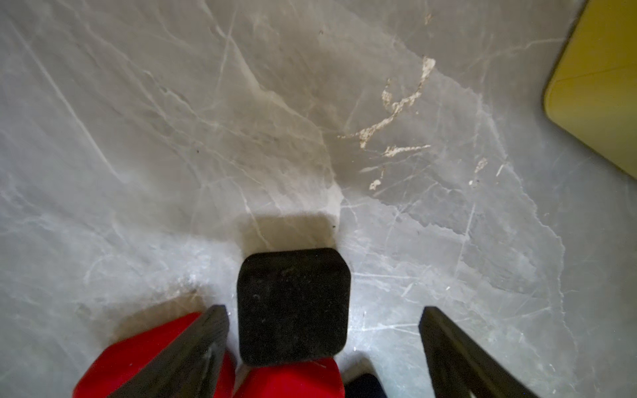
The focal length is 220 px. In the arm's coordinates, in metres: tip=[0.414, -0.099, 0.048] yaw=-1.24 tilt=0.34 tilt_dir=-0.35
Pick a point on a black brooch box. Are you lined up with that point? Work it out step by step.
Black brooch box: pixel (292, 307)
Spot straight below the gripper: (312, 288)
Error right in the image ≈ -0.010 m
Error up in the image ≈ -0.008 m
Image right, in the arm's axes = (cos(yaw), sin(yaw)) = (cos(-1.24), sin(-1.24)) = (0.325, -0.946)
Image up, in the arm's axes = (-sin(yaw), cos(yaw)) = (0.946, 0.325)
Move = error right × image right + error up × image up = -0.010 × (0.325, -0.946) + (-0.008) × (0.946, 0.325) = (-0.011, 0.007) m
New position = tip + move = (0.414, -0.099) + (-0.011, 0.007) = (0.403, -0.092) m
Length of the move = √((-0.011)² + 0.007²) = 0.013 m
Lined up (within 0.02 m)? 0.013 < 0.02, so yes
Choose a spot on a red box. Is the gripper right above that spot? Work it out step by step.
Red box: pixel (289, 382)
Spot straight below the gripper: (312, 288)
Error right in the image ≈ -0.014 m
Error up in the image ≈ -0.056 m
Image right, in the arm's axes = (cos(yaw), sin(yaw)) = (cos(-1.24), sin(-1.24)) = (0.325, -0.946)
Image up, in the arm's axes = (-sin(yaw), cos(yaw)) = (0.946, 0.325)
Move = error right × image right + error up × image up = -0.014 × (0.325, -0.946) + (-0.056) × (0.946, 0.325) = (-0.058, -0.005) m
New position = tip + move = (0.414, -0.099) + (-0.058, -0.005) = (0.356, -0.104) m
Length of the move = √((-0.058)² + (-0.005)²) = 0.058 m
Lined up (within 0.02 m)? 0.058 ≥ 0.02, so no
